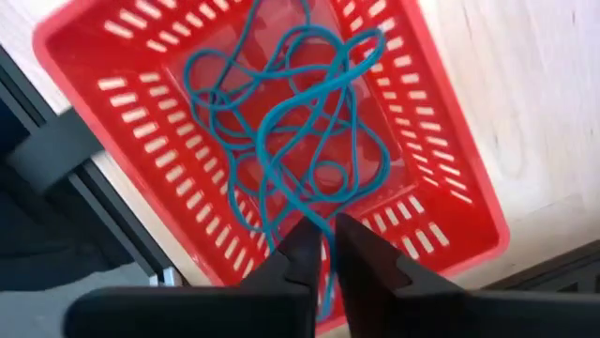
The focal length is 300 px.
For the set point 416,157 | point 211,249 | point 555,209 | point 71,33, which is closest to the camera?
point 71,33

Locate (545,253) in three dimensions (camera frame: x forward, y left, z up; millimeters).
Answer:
(179, -145, -49)

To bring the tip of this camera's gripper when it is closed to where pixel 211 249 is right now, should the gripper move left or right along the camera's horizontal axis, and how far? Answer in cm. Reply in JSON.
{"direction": "left", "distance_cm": 4.8}

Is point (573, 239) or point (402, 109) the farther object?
point (573, 239)

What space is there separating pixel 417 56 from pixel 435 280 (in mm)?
73

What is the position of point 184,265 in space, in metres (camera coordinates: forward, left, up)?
(0.187, 0.072, -0.058)

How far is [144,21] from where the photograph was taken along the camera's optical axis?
0.11 metres

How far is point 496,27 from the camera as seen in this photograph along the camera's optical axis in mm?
145

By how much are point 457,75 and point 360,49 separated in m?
0.05

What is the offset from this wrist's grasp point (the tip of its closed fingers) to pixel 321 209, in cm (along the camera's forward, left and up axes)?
(6.0, -0.1, -0.3)

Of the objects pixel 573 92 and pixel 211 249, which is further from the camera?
pixel 573 92

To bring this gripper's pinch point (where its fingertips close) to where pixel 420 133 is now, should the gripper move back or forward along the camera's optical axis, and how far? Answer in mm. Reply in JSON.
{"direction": "forward", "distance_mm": 23}

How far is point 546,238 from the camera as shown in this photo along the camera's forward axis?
0.18 m

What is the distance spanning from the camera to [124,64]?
0.404 feet

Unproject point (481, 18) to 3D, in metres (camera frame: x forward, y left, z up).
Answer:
(0.144, -0.086, 0.073)

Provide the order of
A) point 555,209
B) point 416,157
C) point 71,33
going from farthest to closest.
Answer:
point 555,209 → point 416,157 → point 71,33

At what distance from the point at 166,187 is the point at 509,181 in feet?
0.57

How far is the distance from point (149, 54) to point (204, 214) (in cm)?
7.5

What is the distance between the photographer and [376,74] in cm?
14.0

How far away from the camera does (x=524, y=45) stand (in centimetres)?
14.7

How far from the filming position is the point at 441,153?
0.403ft

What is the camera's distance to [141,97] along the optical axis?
0.13 metres

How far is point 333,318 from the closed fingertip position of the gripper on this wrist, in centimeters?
4.8

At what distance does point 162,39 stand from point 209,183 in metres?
0.07

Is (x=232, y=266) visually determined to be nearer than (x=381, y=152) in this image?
Yes

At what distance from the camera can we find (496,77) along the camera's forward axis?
15.2 cm

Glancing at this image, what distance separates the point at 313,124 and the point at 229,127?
0.145 ft
